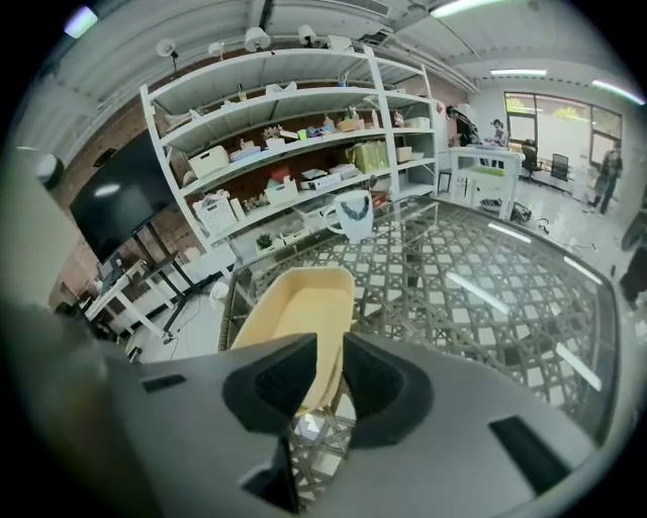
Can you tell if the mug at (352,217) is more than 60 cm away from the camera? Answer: no
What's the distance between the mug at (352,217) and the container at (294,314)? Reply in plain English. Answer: Roughly 20.2 cm in a straight line.
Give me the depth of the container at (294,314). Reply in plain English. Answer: Depth: 21.2 cm.
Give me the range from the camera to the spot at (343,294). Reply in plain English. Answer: Approximately 21.6 cm.
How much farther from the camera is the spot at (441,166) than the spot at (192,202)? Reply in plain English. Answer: The gap is 64.9 cm.
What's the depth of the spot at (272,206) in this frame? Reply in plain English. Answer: About 116.7 cm.
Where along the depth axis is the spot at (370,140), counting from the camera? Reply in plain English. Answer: Approximately 145.7 cm.
